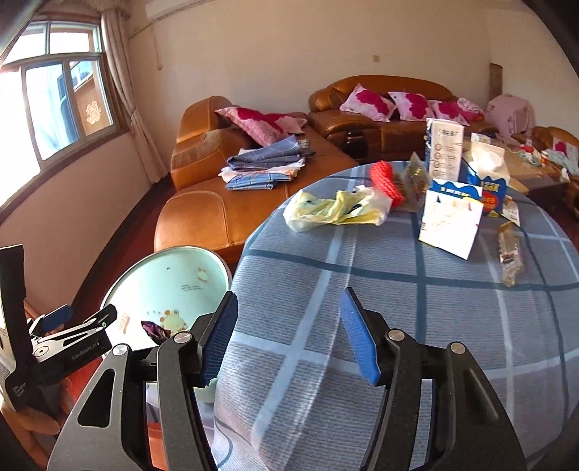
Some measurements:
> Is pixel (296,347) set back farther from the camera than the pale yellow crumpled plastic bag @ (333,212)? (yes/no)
No
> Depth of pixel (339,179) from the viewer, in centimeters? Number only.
38.3
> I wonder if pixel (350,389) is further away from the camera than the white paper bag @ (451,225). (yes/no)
No
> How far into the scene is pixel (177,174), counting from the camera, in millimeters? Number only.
1121
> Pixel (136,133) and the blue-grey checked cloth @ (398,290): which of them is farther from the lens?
pixel (136,133)
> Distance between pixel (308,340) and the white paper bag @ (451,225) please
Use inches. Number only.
7.8
